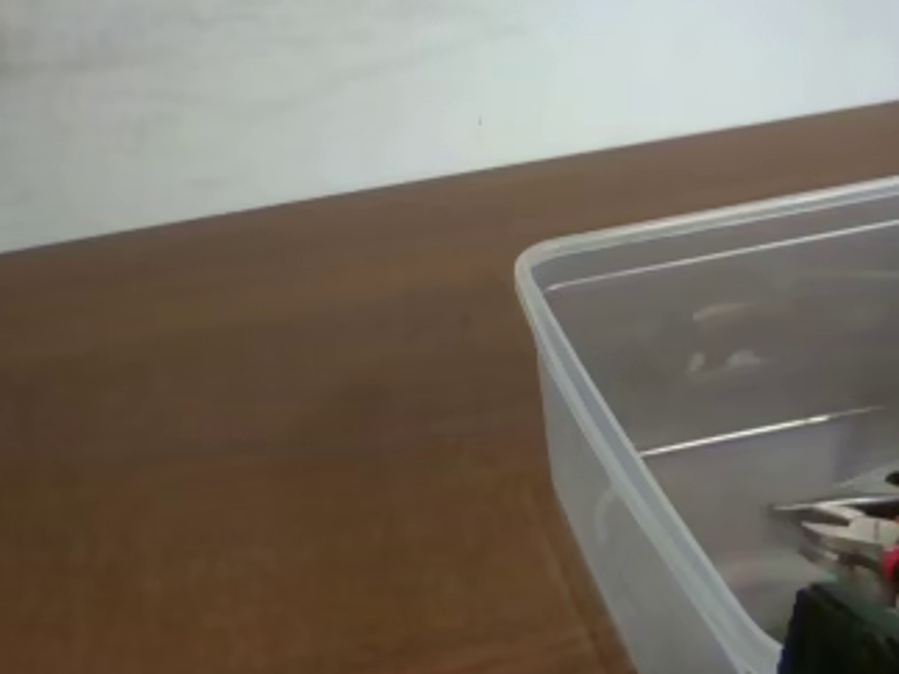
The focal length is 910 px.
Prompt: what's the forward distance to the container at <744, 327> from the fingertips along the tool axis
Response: 23.1 centimeters or so.

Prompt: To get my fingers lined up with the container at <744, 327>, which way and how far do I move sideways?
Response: Looks like 14.3 centimeters right.

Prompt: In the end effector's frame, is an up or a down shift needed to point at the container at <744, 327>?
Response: It's down in the gripper's frame.

